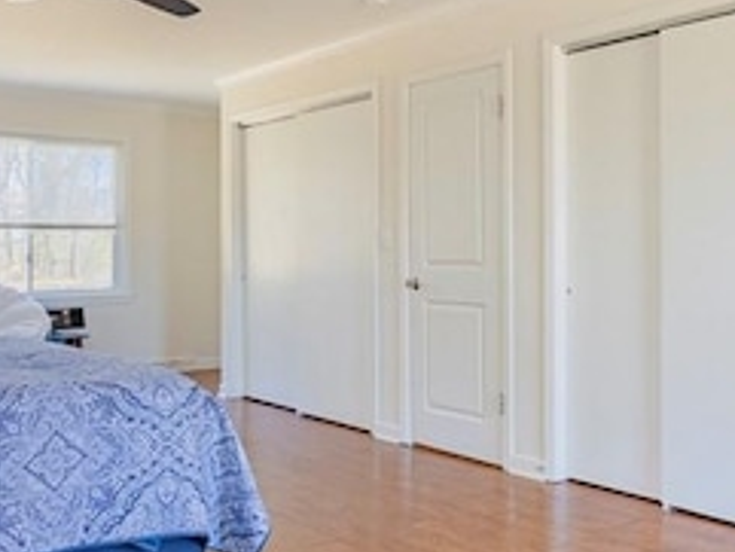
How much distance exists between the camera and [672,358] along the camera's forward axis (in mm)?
3639

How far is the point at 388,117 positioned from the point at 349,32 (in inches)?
21.2

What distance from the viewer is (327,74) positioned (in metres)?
5.53

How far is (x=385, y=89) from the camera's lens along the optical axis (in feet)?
16.7

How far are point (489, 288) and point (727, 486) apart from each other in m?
1.50

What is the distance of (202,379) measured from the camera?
7493mm

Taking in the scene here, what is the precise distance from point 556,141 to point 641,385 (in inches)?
45.6

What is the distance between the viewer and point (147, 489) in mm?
2728

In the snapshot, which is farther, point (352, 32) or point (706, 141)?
point (352, 32)

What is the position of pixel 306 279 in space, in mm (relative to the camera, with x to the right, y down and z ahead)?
(-369, 13, 5855)

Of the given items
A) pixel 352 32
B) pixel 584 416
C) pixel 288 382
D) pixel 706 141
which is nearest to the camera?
pixel 706 141

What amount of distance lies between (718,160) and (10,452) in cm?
266

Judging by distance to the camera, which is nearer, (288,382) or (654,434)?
(654,434)

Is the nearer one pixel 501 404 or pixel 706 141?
pixel 706 141

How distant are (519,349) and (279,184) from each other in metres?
2.40

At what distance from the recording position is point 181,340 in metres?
7.93

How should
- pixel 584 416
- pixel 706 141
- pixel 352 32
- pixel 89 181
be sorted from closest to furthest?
1. pixel 706 141
2. pixel 584 416
3. pixel 352 32
4. pixel 89 181

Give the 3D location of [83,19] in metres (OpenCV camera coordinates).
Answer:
(-1.49, -1.37, 4.94)

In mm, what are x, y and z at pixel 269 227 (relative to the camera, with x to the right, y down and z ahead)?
(-636, -336, 6198)

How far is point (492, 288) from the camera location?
14.7ft

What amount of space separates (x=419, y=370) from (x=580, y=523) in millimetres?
1582

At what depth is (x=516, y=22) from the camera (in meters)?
4.25

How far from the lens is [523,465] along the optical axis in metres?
4.31
